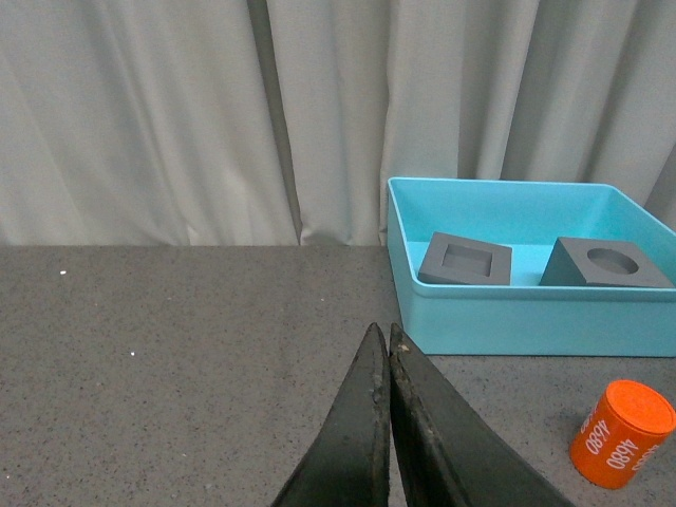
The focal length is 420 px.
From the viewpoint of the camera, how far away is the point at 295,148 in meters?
0.52

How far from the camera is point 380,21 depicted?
0.48m

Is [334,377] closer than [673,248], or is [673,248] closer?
[334,377]

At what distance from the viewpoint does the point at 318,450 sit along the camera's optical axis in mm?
63

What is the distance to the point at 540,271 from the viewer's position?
0.59 meters

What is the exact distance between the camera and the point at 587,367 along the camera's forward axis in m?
0.45

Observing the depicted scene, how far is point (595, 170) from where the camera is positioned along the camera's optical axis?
62.7 cm

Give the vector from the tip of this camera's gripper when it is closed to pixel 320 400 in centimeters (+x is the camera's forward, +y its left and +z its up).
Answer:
(30.1, 2.6, -11.6)

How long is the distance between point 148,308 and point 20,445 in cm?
18.3

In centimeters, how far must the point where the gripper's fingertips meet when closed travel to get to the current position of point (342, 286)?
45.0

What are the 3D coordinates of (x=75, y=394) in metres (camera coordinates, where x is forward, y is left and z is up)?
(0.400, 0.251, -0.129)

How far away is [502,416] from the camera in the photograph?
0.39 m

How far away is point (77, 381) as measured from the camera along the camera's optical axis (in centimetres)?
41.3

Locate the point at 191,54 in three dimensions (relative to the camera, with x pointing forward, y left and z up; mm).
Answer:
(483, 168, 237)

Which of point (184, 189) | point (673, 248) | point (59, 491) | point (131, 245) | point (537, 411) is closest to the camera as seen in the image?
point (59, 491)

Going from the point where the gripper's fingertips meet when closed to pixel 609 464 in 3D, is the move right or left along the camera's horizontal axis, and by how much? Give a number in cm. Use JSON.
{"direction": "right", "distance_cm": 20.2}

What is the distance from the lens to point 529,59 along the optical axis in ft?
1.69

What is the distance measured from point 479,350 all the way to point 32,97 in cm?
58.3

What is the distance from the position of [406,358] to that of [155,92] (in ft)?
1.72

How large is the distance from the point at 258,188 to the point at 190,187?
0.09 m

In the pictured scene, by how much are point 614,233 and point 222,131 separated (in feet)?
1.79

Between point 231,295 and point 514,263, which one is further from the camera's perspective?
point 514,263

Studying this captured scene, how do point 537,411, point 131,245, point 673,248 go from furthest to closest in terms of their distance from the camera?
point 131,245 > point 673,248 > point 537,411

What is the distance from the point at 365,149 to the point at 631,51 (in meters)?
0.36

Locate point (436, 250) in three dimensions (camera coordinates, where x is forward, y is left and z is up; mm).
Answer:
(468, -110, 10)

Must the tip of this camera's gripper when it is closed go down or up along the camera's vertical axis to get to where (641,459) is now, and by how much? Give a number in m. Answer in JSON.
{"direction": "down", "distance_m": 0.133}
